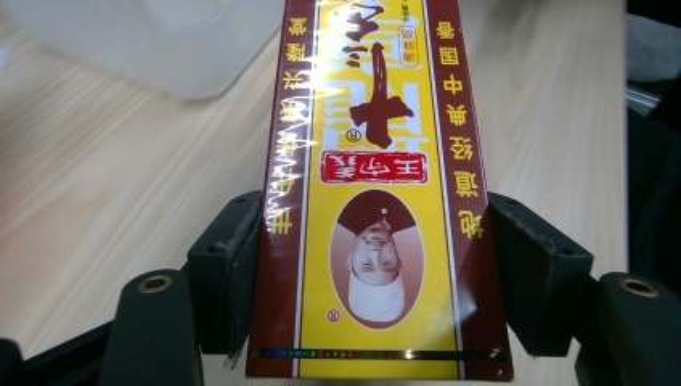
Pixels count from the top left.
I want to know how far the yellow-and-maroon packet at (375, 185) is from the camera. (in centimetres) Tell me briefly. Somewhere near 8.2 centimeters.
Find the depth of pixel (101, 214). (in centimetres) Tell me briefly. I'd say 16.0 centimeters.
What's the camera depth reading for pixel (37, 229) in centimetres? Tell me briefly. It's 15.4 centimeters away.
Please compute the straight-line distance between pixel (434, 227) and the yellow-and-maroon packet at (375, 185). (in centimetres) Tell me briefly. Approximately 1.6 centimeters.
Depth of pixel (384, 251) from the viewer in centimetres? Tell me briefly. The depth is 7.6 centimeters.
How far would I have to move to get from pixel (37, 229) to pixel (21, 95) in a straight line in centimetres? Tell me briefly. Around 8.9 centimeters, point to point.
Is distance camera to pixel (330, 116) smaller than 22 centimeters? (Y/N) Y
